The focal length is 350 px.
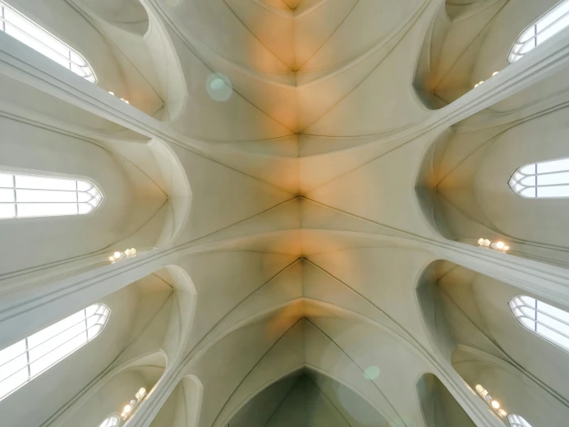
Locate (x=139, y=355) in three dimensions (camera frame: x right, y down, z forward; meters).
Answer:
(-3.46, 3.41, 8.42)

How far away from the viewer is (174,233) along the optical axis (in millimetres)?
8700

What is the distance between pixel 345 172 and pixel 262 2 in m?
5.33

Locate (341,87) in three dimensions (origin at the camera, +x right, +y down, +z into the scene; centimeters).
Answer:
(168, -368, 1023)

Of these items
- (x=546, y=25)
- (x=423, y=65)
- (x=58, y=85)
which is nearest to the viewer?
(x=58, y=85)

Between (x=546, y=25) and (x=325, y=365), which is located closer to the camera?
(x=546, y=25)

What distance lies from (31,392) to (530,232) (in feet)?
33.7

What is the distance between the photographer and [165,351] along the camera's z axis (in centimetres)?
874

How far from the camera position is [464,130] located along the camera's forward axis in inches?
312

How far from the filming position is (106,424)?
776 cm

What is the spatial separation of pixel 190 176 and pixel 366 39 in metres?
6.14

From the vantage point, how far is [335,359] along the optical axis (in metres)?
11.5

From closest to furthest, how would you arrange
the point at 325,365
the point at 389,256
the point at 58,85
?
1. the point at 58,85
2. the point at 389,256
3. the point at 325,365

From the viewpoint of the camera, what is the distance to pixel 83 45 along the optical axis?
726 cm

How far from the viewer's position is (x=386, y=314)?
9.98 metres

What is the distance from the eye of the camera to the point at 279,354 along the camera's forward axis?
1183 cm

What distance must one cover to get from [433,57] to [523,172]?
3348 millimetres

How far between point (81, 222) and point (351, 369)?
346 inches

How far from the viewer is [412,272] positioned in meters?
9.20

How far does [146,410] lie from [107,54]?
7582 millimetres

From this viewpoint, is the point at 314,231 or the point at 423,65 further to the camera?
the point at 314,231

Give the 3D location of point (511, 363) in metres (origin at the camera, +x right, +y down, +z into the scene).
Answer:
(5.10, 3.37, 7.87)
